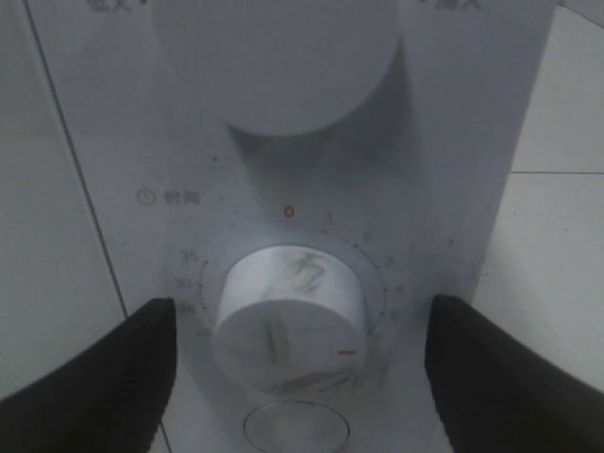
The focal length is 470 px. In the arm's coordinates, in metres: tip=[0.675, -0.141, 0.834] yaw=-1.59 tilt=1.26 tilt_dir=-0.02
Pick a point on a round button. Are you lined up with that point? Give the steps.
Round button: at (297, 430)
Spot straight below the gripper: (302, 330)
Gap right in the picture ≈ 0.000 m
Gap up in the picture ≈ 0.003 m
Picture right, in the arm's axes = (cos(yaw), sin(yaw)) = (cos(-1.59), sin(-1.59)) = (-0.019, -1.000)
Picture up, in the arm's axes = (-sin(yaw), cos(yaw)) = (1.000, -0.019)
Move = gap right * picture right + gap up * picture up = 0.000 * (-0.019, -1.000) + 0.003 * (1.000, -0.019) = (0.003, 0.000) m
Target = tip + move = (0.675, -0.141) + (0.003, 0.000) = (0.678, -0.141) m
Distance to move = sqrt(0.003^2 + 0.000^2) = 0.003 m
Lined up (within 0.02 m)? 0.003 < 0.02, so yes
